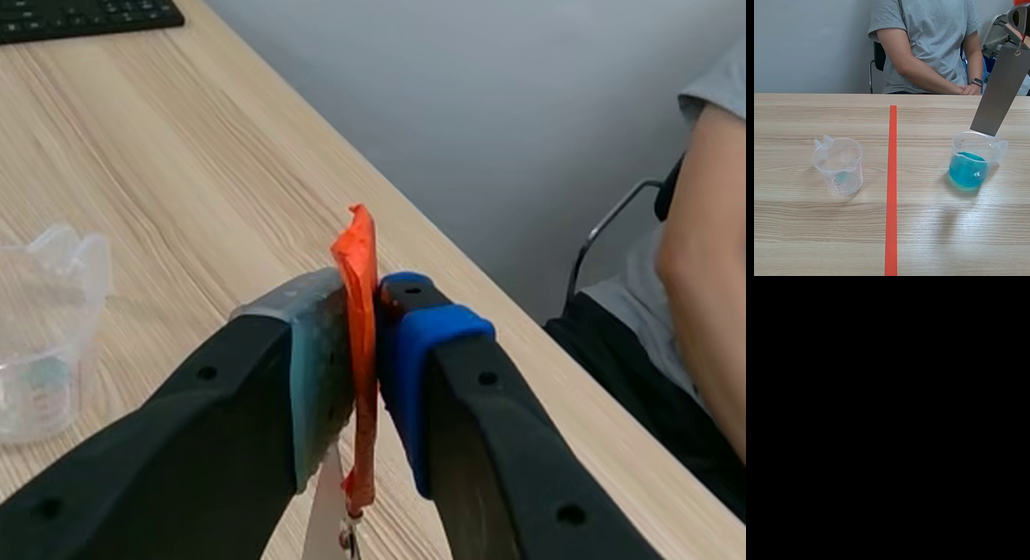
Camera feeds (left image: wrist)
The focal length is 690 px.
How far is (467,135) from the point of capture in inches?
39.31

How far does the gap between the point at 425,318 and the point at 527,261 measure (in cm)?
107.8

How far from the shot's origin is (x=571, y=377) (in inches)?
21.20

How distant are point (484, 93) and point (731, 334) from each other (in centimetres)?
47.5

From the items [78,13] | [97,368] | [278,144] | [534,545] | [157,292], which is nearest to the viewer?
[534,545]

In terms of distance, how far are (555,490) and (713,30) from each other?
0.952 m

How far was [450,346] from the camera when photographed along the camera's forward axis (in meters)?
0.098

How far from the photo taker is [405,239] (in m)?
0.615

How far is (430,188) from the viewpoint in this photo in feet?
3.507

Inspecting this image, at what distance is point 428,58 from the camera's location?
3.025ft

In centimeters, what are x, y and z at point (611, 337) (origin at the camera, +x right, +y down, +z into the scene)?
(27.2, 6.6, 76.4)

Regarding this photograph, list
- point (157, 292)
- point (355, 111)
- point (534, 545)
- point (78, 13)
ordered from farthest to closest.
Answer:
point (355, 111)
point (78, 13)
point (157, 292)
point (534, 545)

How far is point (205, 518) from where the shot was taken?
0.276 feet

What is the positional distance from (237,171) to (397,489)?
0.330 m

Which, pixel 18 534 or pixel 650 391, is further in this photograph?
pixel 650 391

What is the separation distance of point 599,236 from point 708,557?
0.635 meters

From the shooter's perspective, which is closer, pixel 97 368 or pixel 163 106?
pixel 97 368

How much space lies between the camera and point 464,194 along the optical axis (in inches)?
42.14

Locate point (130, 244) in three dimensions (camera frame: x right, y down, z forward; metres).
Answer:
(-0.187, -0.027, 0.551)

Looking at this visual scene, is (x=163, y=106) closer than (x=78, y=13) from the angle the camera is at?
Yes

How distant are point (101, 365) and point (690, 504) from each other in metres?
0.424

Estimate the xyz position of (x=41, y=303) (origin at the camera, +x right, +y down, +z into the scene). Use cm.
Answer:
(-21.1, 1.5, 45.5)

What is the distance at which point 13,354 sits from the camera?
465 mm
